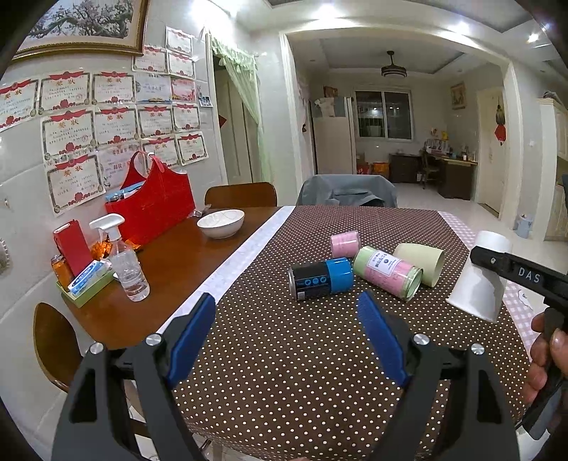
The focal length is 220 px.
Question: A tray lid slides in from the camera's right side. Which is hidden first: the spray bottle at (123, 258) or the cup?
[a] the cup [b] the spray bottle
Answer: [a]

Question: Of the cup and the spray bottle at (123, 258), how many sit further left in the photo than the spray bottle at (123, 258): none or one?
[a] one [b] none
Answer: [b]

